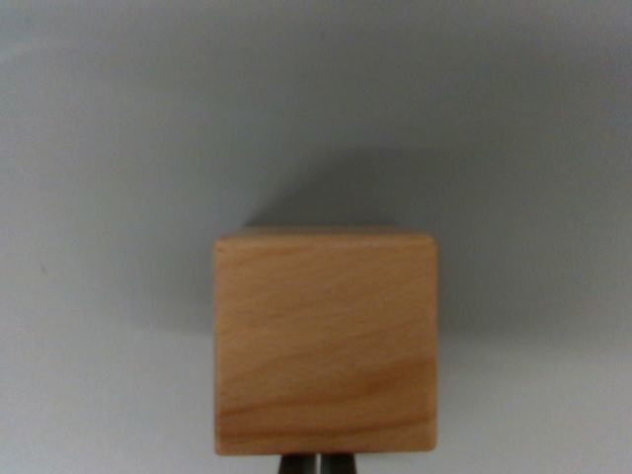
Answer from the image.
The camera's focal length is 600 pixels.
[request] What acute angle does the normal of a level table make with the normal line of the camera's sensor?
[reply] 4 deg
